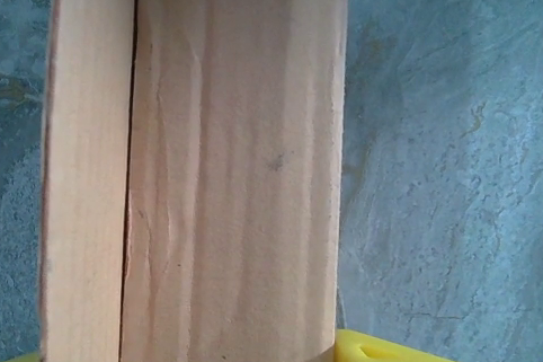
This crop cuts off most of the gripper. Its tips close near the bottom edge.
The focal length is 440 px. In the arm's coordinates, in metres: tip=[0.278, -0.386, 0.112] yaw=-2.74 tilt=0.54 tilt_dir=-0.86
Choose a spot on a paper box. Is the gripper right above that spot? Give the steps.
Paper box: pixel (221, 166)
Spot straight below the gripper: (220, 356)
Error right in the picture ≈ 0.004 m
Error up in the picture ≈ 0.037 m
Picture right, in the arm's axes = (cos(yaw), sin(yaw)) = (cos(-2.74), sin(-2.74)) = (-0.920, -0.391)
Picture up, in the arm's axes = (-sin(yaw), cos(yaw)) = (0.391, -0.920)
Move = error right * picture right + error up * picture up = 0.004 * (-0.920, -0.391) + 0.037 * (0.391, -0.920) = (0.011, -0.036) m
Target = tip + move = (0.278, -0.386) + (0.011, -0.036) = (0.289, -0.422) m
Distance to move = sqrt(0.011^2 + (-0.036)^2) = 0.038 m
Lined up (within 0.02 m)? 0.038 >= 0.02, so no
